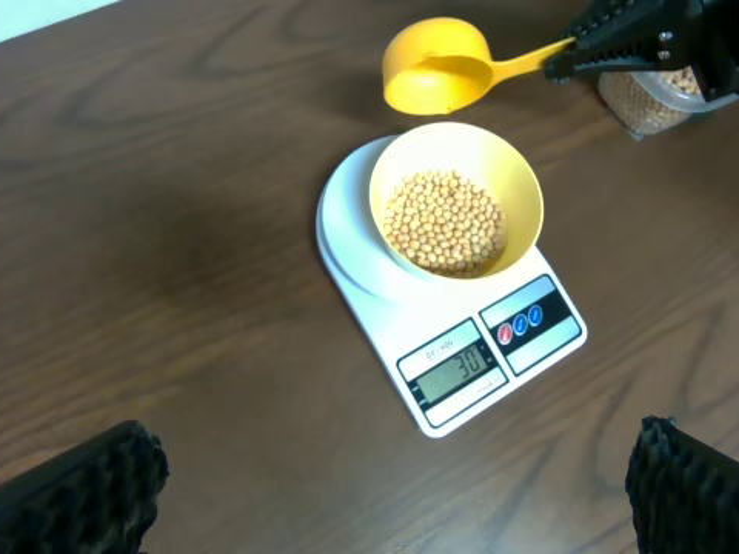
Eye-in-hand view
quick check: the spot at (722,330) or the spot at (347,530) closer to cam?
the spot at (347,530)
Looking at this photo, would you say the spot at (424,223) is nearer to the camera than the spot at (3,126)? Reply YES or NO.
YES.
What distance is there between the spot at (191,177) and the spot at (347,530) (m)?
I get 0.296 m.
